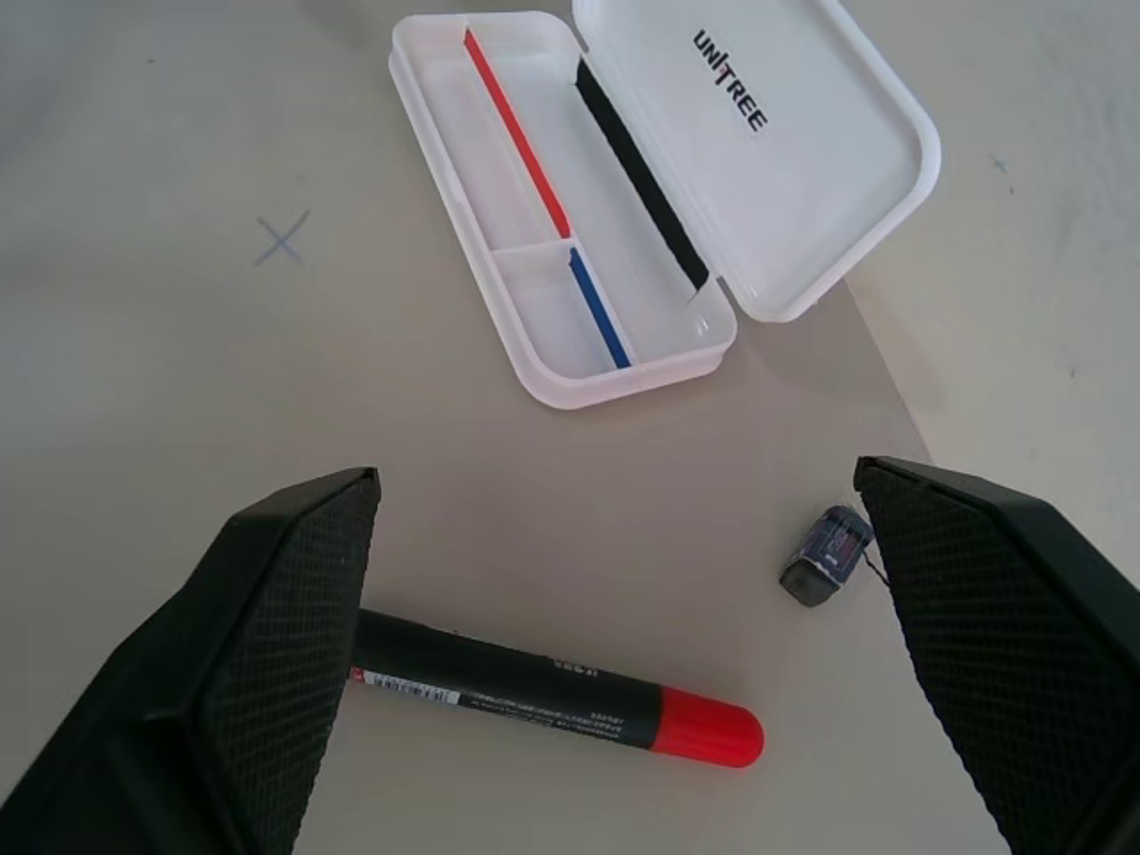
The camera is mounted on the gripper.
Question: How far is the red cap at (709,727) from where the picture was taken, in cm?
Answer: approx. 19.1 cm

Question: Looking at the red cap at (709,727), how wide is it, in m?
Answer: approx. 0.015 m

